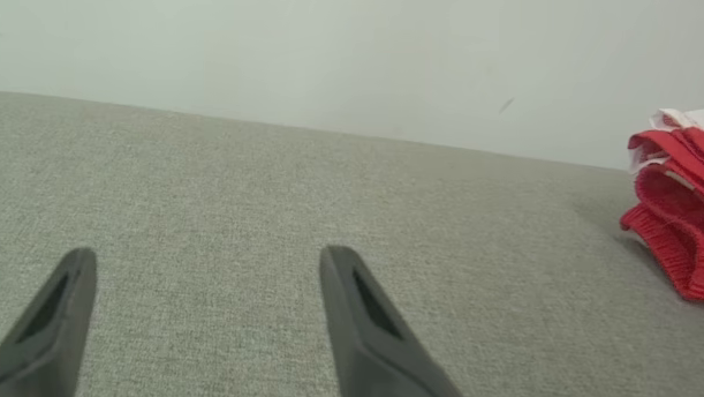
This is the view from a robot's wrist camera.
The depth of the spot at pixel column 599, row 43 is 61.4 cm.
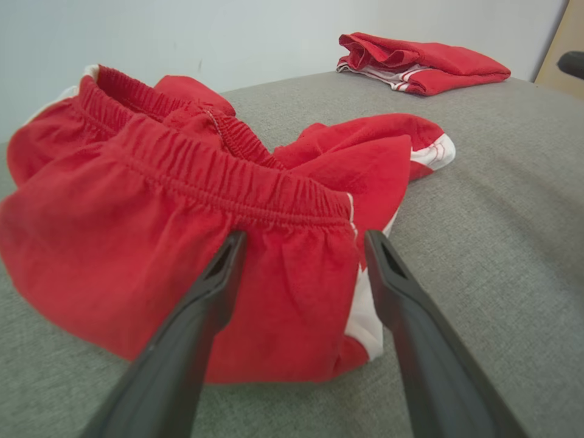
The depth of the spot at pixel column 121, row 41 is 39.7 cm.
